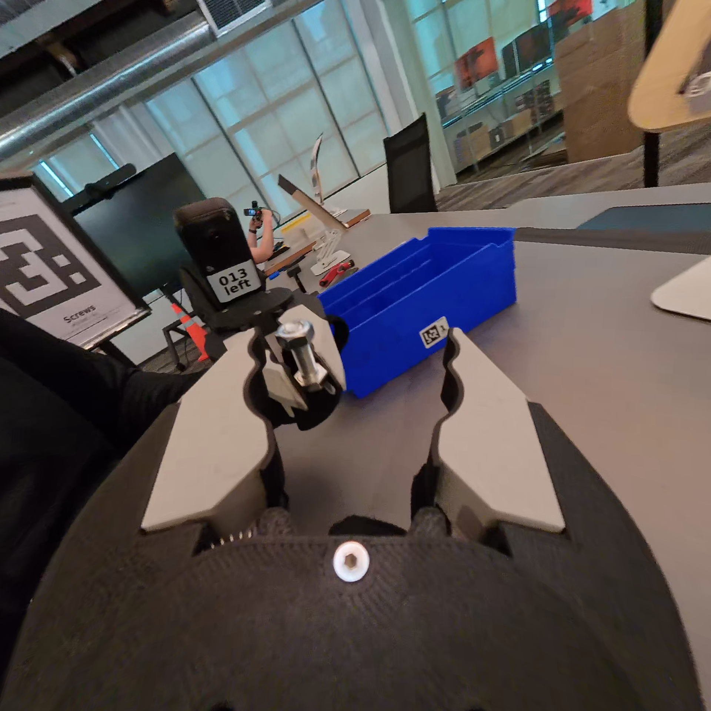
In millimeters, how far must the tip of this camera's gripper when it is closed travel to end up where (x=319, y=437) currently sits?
276

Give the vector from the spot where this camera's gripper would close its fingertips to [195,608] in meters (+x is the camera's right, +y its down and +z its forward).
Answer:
(-0.024, 0.052, -0.108)

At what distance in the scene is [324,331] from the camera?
19.7 cm

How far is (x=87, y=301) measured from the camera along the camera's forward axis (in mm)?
604

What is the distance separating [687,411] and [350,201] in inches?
213.09

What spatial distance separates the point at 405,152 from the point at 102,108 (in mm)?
3923

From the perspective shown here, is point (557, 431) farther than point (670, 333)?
No

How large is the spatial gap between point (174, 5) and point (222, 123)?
109.1 centimetres

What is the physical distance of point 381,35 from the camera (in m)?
4.024

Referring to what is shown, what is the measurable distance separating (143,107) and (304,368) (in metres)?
5.541

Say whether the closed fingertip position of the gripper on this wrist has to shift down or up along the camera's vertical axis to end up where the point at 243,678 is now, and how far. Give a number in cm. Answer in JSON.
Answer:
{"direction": "down", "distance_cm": 5.6}

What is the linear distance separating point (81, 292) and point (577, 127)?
3826 mm

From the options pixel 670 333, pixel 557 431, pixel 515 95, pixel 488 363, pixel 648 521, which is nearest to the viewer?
pixel 557 431

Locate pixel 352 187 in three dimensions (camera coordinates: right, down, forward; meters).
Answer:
(-0.045, -2.749, 4.872)

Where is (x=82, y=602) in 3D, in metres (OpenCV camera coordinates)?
(-0.044, 0.039, 0.048)

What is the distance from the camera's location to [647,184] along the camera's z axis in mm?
1405

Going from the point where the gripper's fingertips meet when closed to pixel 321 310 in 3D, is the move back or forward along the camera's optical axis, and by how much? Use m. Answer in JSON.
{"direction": "forward", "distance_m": 0.071}

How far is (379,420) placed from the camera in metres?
0.365

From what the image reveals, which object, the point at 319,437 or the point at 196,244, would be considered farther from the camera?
the point at 319,437

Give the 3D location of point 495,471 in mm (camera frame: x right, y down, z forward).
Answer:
(32, 27, 69)

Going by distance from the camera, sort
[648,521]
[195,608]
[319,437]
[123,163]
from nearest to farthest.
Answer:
[195,608], [648,521], [319,437], [123,163]

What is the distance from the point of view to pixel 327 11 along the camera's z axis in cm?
398.3

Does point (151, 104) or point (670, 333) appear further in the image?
point (151, 104)

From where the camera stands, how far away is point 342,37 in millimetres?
4131

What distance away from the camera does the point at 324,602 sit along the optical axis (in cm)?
4.5

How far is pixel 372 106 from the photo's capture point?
14.995ft

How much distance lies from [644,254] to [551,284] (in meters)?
0.104
